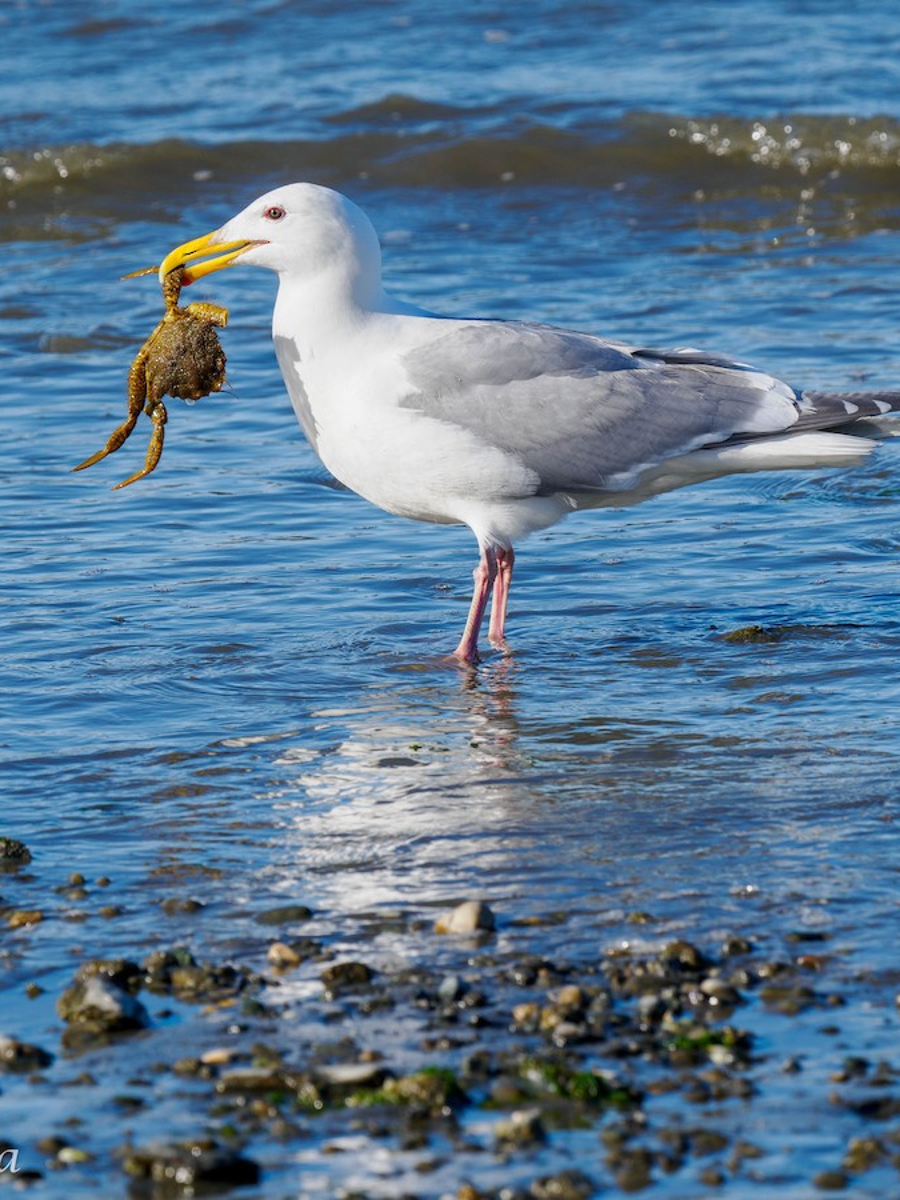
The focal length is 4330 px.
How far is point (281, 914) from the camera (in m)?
10.703
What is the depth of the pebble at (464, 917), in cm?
1041.4
